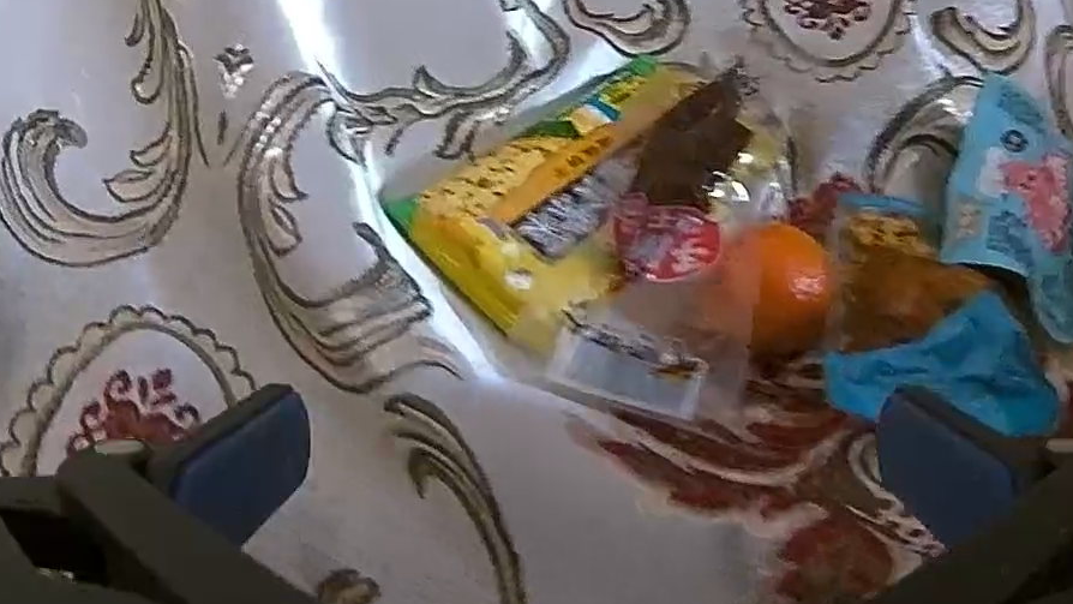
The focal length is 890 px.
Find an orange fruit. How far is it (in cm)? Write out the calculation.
Location: (777, 277)
Edges: (776, 222), (776, 356)
Span in pixels = 356 - 222 = 134 px
Actual span: about 3.5 cm
Depth = focal length * actual span / span in pixels = 890 * 3.5 / 134 = 23.2 cm
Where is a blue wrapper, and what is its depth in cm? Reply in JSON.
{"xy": [1023, 191], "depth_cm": 25.0}
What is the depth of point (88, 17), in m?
0.244
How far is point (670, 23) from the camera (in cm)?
30.0
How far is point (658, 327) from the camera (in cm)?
20.6
